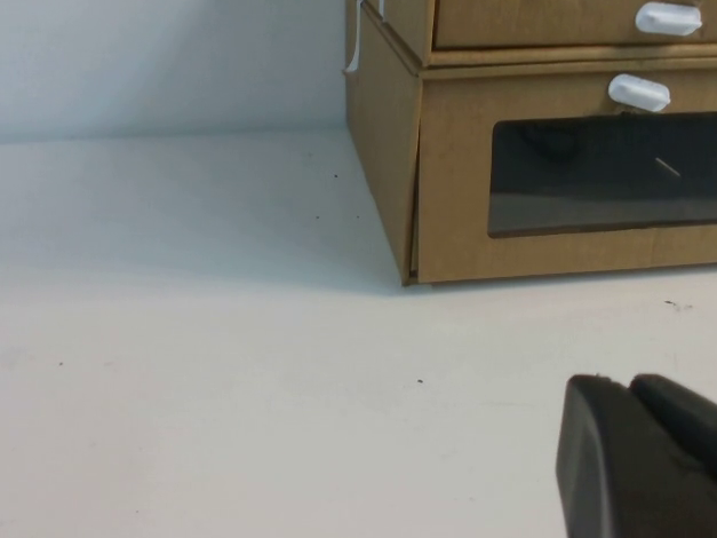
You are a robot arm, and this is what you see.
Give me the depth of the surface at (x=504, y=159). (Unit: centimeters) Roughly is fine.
It's about 41 centimeters away.
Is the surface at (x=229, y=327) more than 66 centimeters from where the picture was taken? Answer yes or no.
No.
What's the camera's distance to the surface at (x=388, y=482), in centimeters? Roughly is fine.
Approximately 31 centimeters.
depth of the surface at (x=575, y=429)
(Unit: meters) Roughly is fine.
Close to 0.11 meters.
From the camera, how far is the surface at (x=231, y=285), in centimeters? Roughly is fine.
Somewhere near 45 centimeters.
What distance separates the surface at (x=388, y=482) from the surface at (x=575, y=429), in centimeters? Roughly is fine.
roughly 21 centimeters
